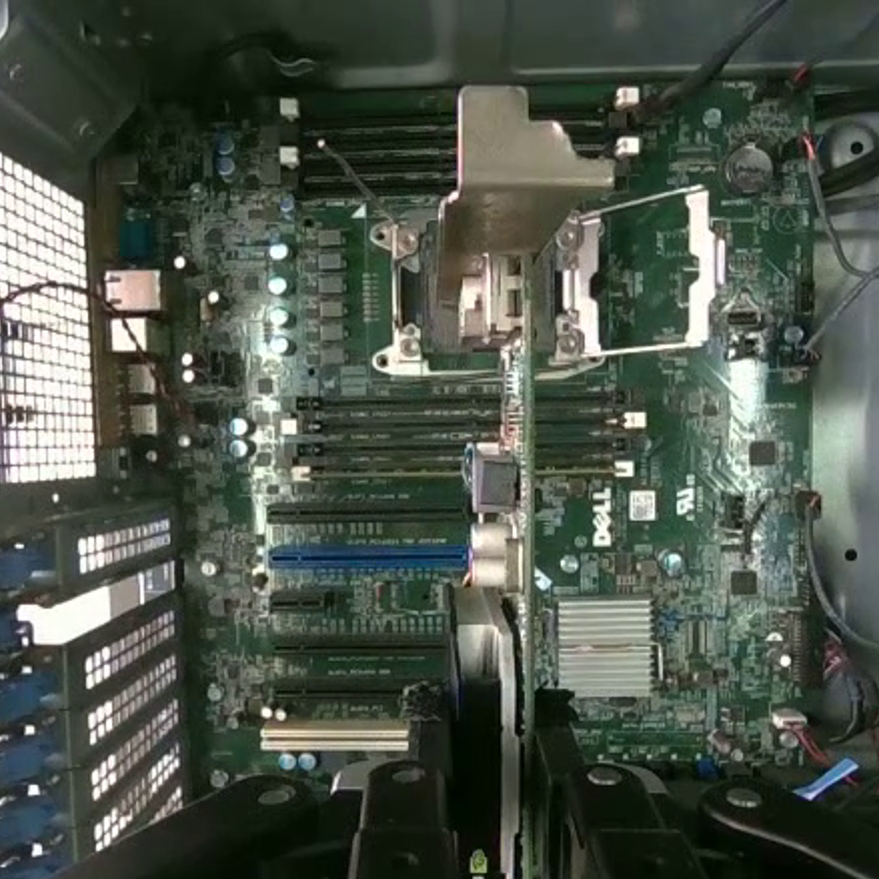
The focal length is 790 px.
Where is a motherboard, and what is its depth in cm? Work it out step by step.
Location: (563, 429)
Opposite edges: (176, 441), (809, 426)
Apparent size = √((809 − 176)² + (441 − 426)²) = 633 px
True size ≈ 27.9 cm
Depth = focal length × true size / apparent size = 790 × 27.9 / 633 = 34.8 cm
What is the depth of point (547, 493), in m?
0.35
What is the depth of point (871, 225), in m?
0.35
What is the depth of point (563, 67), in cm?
33.3
